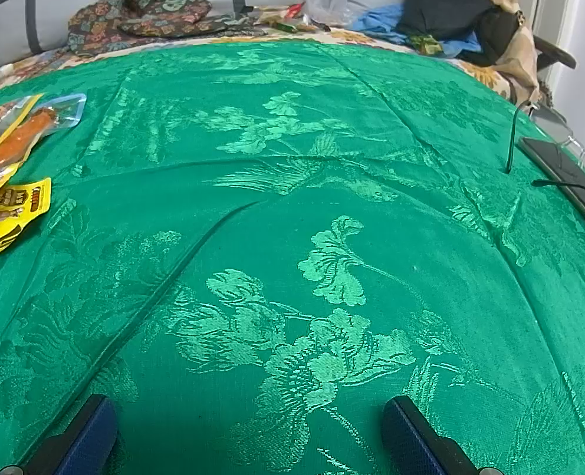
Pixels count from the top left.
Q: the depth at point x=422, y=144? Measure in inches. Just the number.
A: 10.5
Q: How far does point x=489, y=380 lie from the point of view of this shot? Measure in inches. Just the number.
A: 4.9
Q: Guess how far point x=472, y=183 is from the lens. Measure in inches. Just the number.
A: 9.2
